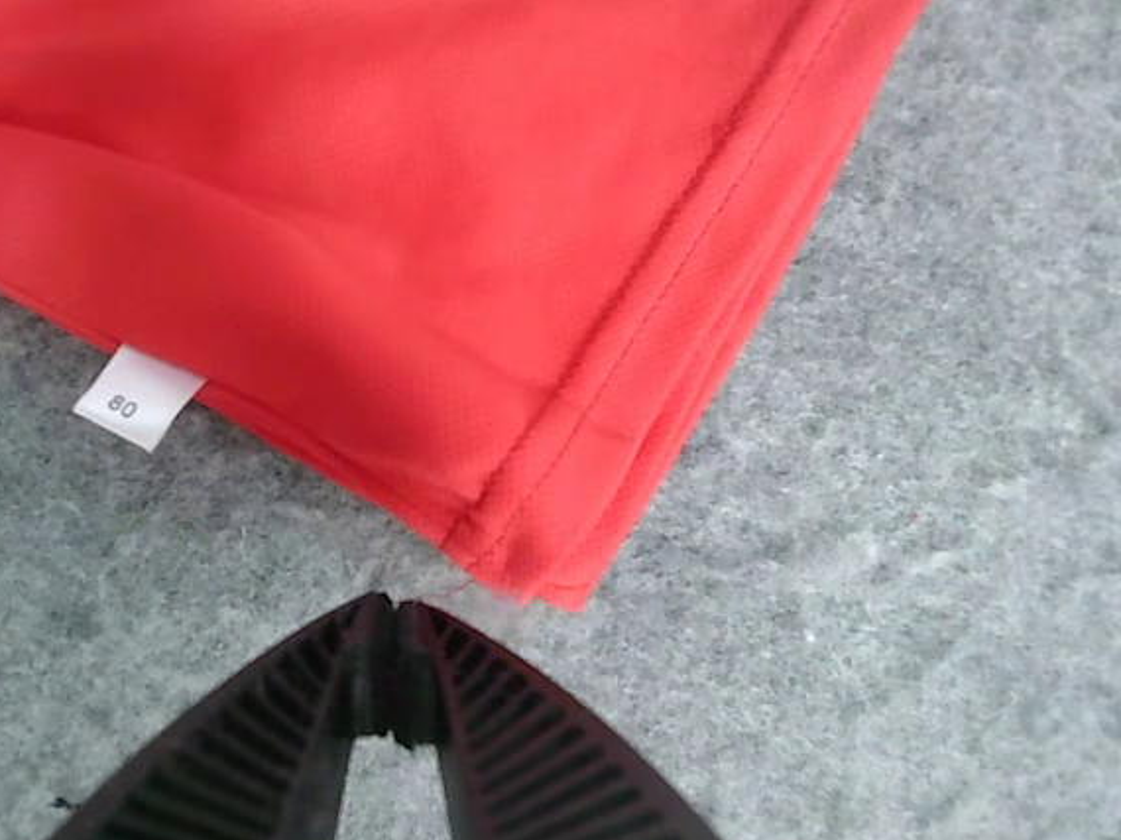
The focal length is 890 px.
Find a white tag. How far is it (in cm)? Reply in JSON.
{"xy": [136, 400], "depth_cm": 16.5}
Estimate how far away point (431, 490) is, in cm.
16.5
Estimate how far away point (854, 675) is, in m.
0.17
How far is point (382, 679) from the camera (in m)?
0.12
